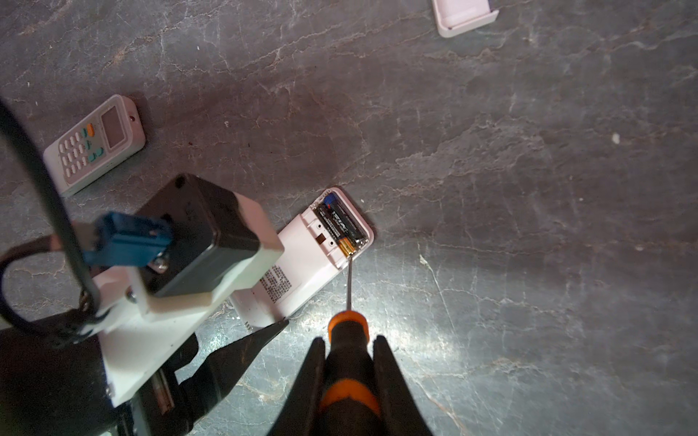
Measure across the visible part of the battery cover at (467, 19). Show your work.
Real span ≈ 4.0 cm
Edge pixels: (435, 19), (496, 19)
Apparent span = 496 − 435 = 61 px
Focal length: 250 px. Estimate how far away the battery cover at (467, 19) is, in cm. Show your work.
Depth = focal length × real span ÷ apparent span = 250 × 4.0 ÷ 61 = 16.4 cm
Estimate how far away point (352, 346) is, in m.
0.081
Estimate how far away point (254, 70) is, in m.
0.224
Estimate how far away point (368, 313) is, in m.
0.195
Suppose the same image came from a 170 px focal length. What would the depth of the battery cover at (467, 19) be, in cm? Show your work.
Depth = focal length × real span ÷ apparent span = 170 × 4.0 ÷ 61 = 11.1 cm
